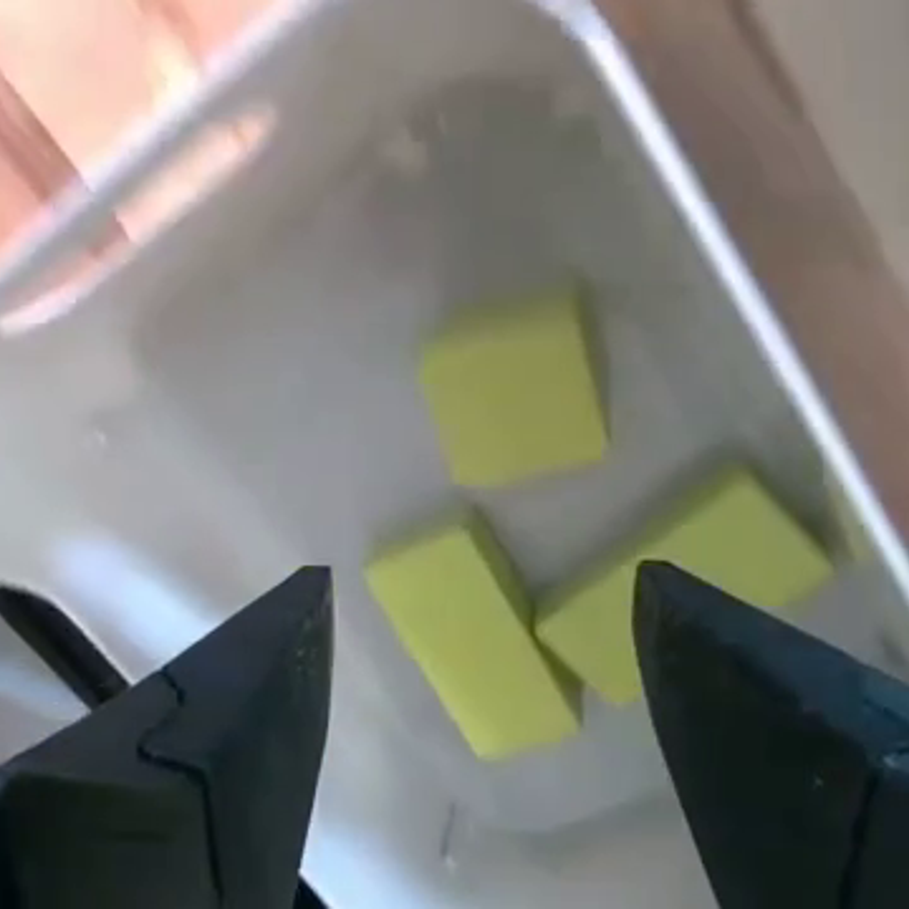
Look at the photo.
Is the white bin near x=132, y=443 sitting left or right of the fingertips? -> left
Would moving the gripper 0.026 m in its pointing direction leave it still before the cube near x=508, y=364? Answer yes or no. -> yes
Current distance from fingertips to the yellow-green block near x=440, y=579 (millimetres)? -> 91
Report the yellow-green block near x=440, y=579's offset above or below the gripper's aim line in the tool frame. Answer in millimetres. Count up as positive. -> -42
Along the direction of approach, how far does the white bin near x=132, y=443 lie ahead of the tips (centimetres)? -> 10.4
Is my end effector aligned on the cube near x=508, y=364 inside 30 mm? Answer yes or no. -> yes
